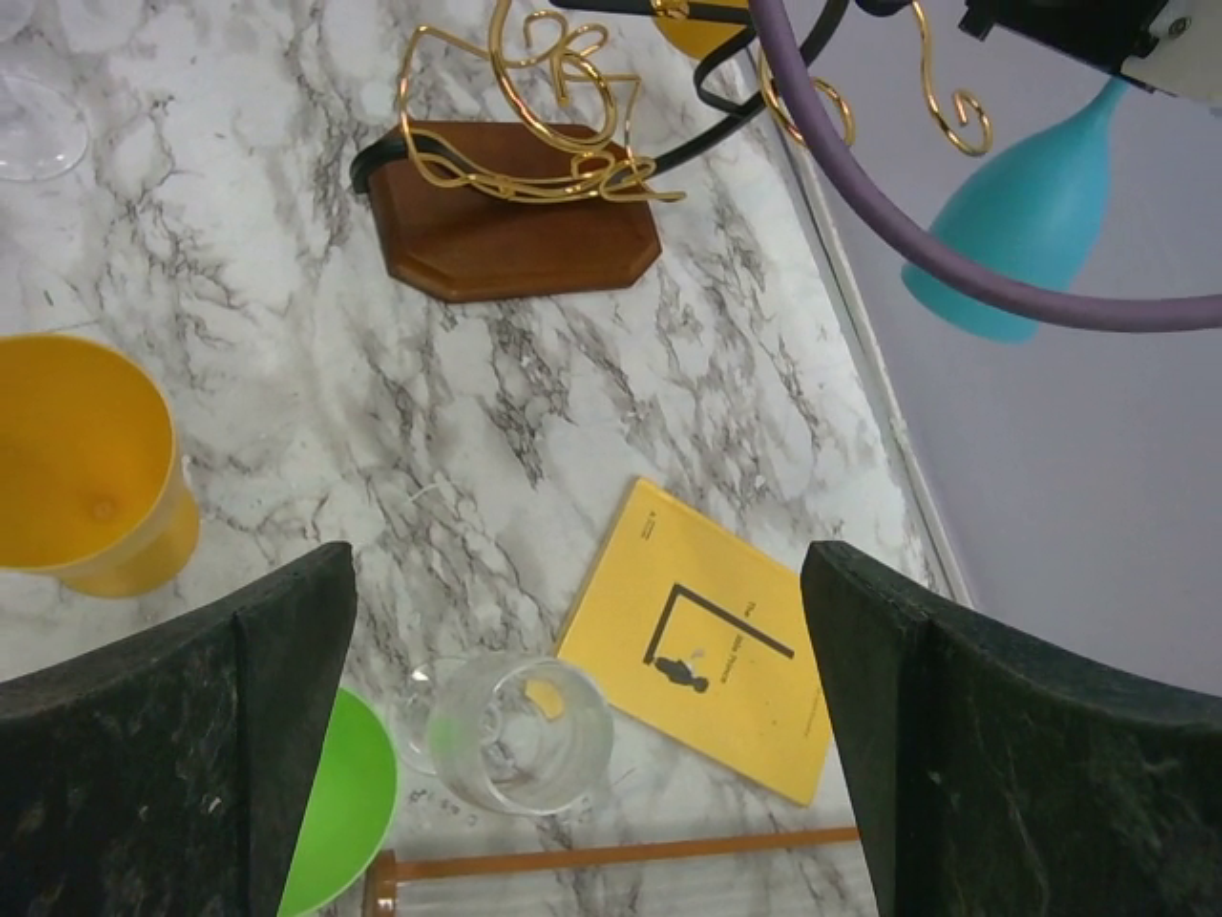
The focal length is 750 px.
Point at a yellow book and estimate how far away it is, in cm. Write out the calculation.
Position in the image: (684, 629)
Opposite edges: (673, 735), (767, 558)
Size in the image = sqrt((767 - 673)**2 + (735 - 558)**2) = 200 px
Physical size ~ 14.4 cm
Depth = focal length * physical size / size in the image = 750 * 14.4 / 200 = 54.0 cm
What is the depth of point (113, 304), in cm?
42.9
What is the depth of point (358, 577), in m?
0.448
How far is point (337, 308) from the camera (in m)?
0.484
